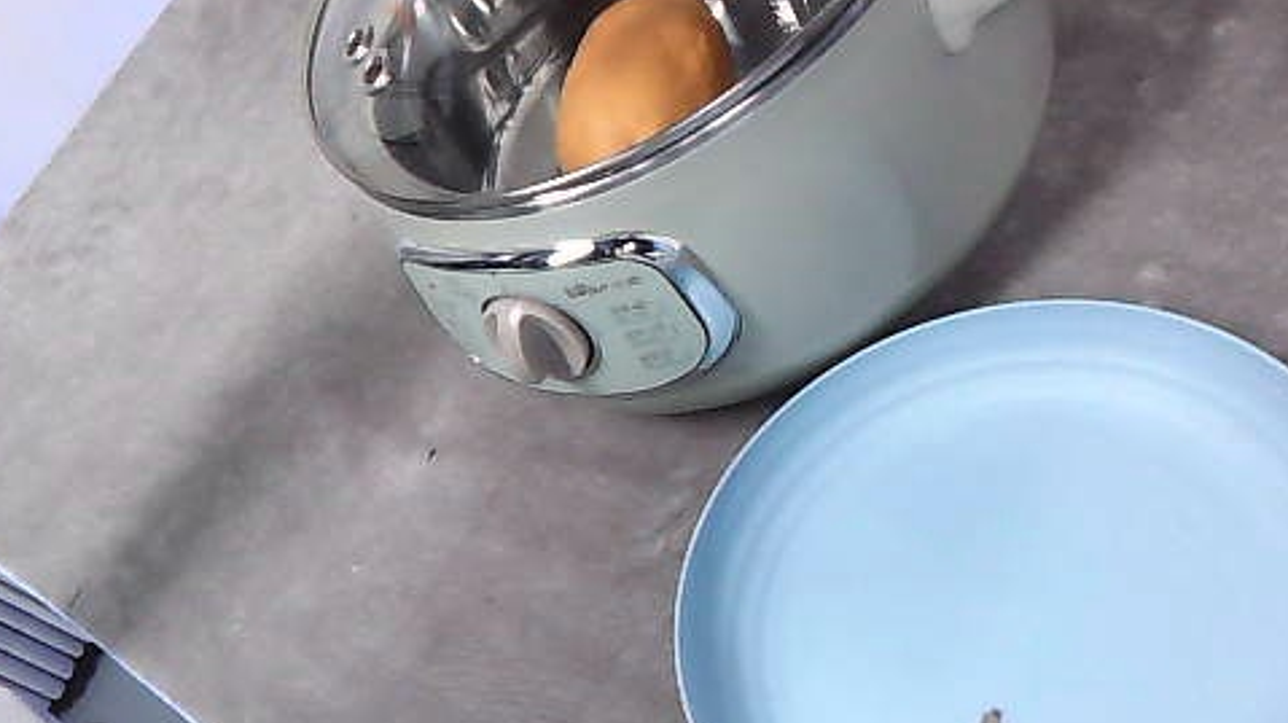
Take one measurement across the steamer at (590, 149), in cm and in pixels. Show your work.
Physical size ≈ 23.9 cm
Endpoints: (321, 149), (1031, 149)
Size in pixels = 1031 - 321 = 710 px
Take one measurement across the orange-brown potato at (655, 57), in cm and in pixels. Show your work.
Physical size ≈ 6.2 cm
Endpoints: (557, 114), (716, 23)
Size in pixels = √((716 - 557)² + (114 - 23)²) = 183 px
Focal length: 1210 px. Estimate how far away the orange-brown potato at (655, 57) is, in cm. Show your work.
Depth = focal length · physical size / size in pixels = 1210 · 6.2 / 183 = 41.0 cm
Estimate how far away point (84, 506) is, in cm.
63.6
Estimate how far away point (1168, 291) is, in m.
0.398
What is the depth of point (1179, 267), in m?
0.400
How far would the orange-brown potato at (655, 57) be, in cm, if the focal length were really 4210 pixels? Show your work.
Depth = focal length · physical size / size in pixels = 4210 · 6.2 / 183 = 142.6 cm
